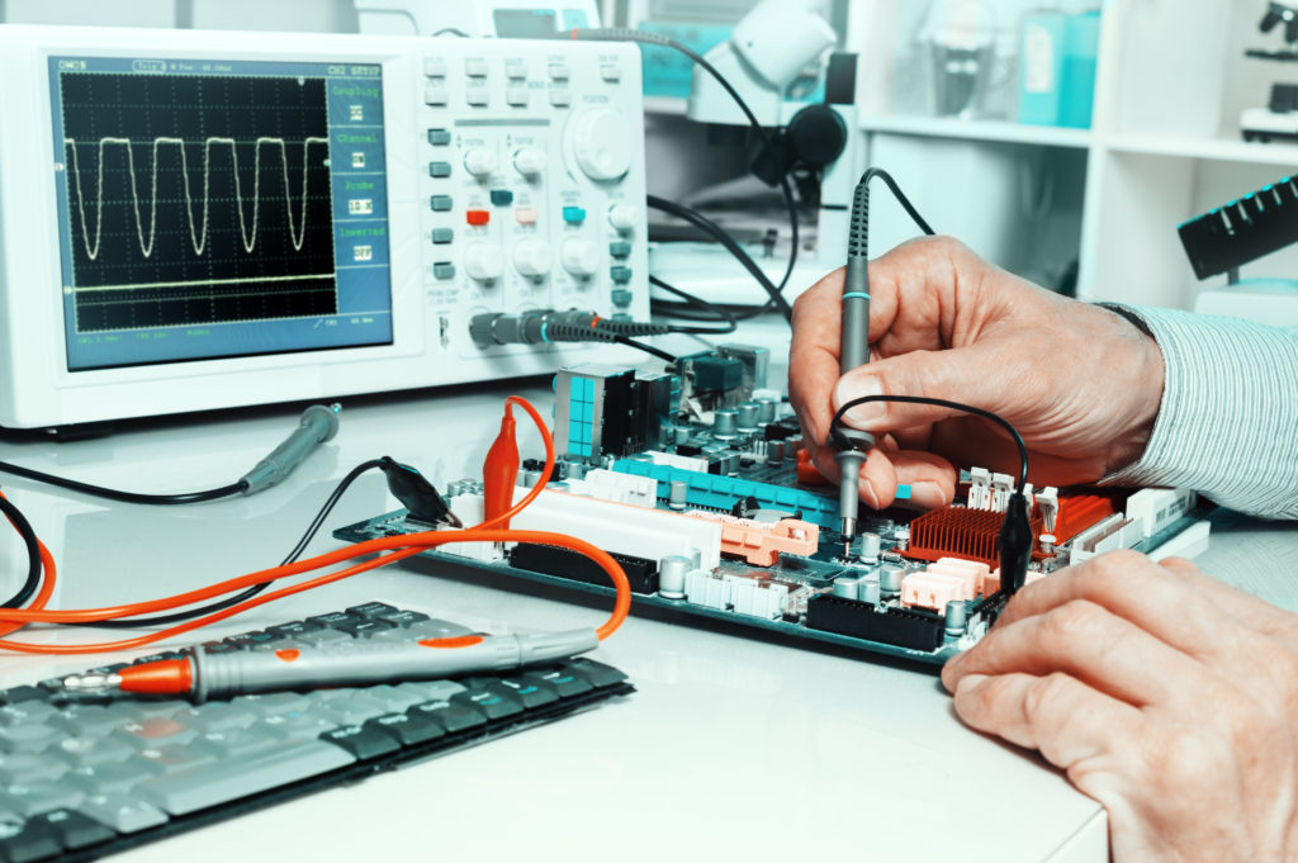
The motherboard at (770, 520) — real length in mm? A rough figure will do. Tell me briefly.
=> Somewhere around 295 mm.
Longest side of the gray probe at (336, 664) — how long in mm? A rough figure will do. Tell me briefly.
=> About 155 mm.
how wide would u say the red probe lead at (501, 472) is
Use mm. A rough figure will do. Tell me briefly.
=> That'd be about 12 mm.
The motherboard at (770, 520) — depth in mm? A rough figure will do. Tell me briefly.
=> It's roughly 784 mm from the lens.
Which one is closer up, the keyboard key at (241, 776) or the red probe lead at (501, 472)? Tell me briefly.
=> The keyboard key is nearer.
